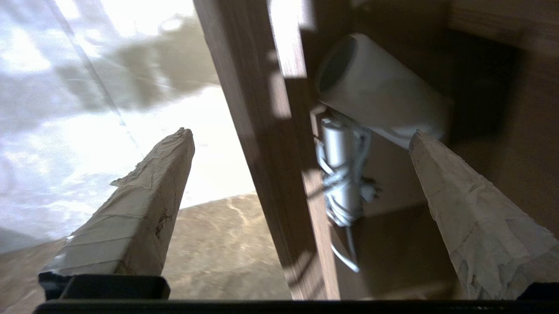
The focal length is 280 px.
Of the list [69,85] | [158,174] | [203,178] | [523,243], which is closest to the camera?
[523,243]

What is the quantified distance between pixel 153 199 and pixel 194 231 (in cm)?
60.6

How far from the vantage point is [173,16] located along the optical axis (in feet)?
1.576

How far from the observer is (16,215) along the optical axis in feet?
2.166

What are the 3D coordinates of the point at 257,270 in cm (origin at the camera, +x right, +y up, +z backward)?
(-4.8, -21.9, -55.1)

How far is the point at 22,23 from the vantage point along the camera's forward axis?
1.499 feet

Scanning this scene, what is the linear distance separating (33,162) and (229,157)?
0.411 metres

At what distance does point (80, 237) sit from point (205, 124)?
546mm

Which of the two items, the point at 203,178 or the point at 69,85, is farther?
the point at 203,178

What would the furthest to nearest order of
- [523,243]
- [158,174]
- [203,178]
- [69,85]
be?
[203,178], [69,85], [158,174], [523,243]

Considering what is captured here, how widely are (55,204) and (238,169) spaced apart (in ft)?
1.441

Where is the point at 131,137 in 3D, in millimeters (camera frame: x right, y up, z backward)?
(-316, 43, -590)

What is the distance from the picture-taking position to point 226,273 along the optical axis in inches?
21.49

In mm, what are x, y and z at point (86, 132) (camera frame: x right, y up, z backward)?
(-399, 52, -571)

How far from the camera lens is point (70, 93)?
0.526m

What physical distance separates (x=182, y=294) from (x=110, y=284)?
535 millimetres

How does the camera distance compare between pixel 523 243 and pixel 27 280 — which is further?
pixel 27 280

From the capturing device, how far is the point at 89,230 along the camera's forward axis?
0.240 feet

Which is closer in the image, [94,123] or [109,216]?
[109,216]

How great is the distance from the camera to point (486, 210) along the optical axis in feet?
0.243

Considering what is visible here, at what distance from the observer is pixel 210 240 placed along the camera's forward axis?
62.0 centimetres

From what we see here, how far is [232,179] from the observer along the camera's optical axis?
2.248ft

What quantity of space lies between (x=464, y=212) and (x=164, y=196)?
0.090 m
